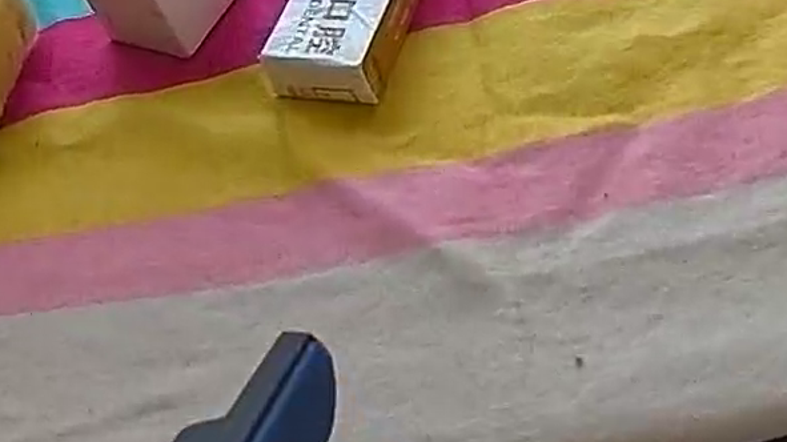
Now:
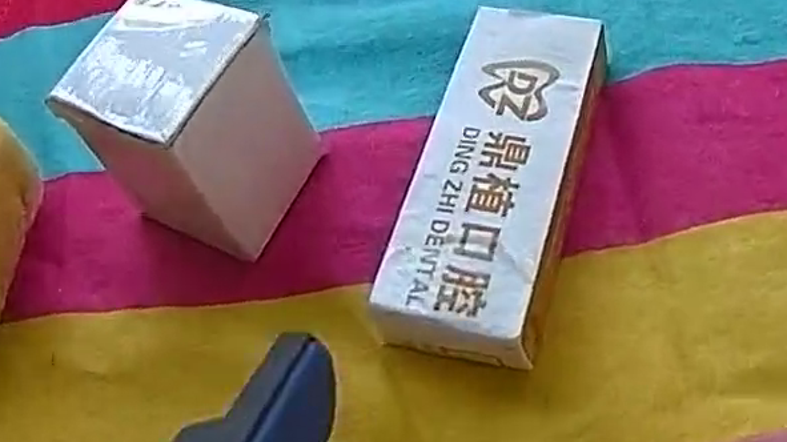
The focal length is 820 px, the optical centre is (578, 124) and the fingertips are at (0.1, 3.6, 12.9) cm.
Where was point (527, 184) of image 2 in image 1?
out of view
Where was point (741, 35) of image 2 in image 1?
out of view
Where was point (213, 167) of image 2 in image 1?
out of view
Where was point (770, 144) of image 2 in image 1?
out of view
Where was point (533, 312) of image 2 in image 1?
[375, 54]
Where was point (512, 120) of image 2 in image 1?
out of view
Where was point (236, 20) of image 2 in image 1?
out of view
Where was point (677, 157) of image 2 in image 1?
out of view
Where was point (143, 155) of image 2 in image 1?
out of view
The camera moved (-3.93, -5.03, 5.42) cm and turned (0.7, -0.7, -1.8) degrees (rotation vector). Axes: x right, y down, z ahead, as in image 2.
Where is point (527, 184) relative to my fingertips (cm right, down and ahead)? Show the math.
Match in image 1: out of view, so can't triangulate
Depth by eye ≈ 15.7 cm
Right of the camera = (x - centre x) · depth / focal length = (527 - 578) · 15.7 / 820 = -1.0 cm
Down from the camera = (y - centre y) · depth / focal length = (184 - 124) · 15.7 / 820 = 1.1 cm
Offset = (right, down, depth) - fingertips = (-1.0, 1.1, 15.7) - (0.1, 3.6, 12.9) = (-1.1, -2.5, 2.8) cm
Between the fingers? no
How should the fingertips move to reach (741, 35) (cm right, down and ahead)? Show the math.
Match in image 1: out of view, so can't triangulate
Depth by eye ≈ 20.0 cm
Right of the camera = (x - centre x) · depth / focal length = (741 - 578) · 20.0 / 820 = 4.0 cm
Down from the camera = (y - centre y) · depth / focal length = (35 - 124) · 20.0 / 820 = -2.2 cm
Offset = (right, down, depth) - fingertips = (4.0, -2.2, 20.0) - (0.1, 3.6, 12.9) = (3.9, -5.8, 7.1) cm
Between the fingers? no
